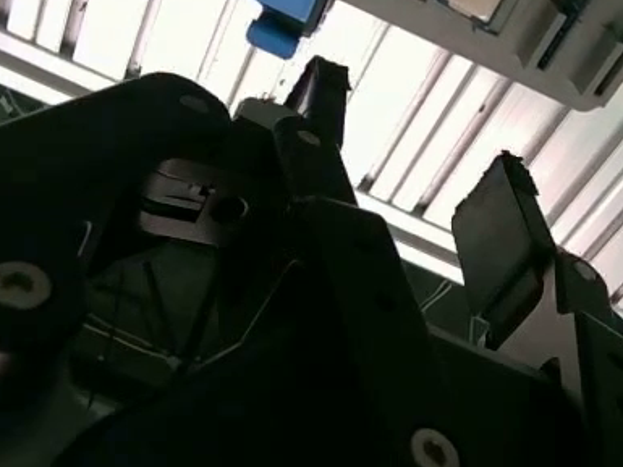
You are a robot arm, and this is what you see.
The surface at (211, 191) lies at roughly 10.1cm from the camera.
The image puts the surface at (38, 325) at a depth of 6.5cm.
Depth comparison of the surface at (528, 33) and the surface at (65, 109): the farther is the surface at (528, 33).
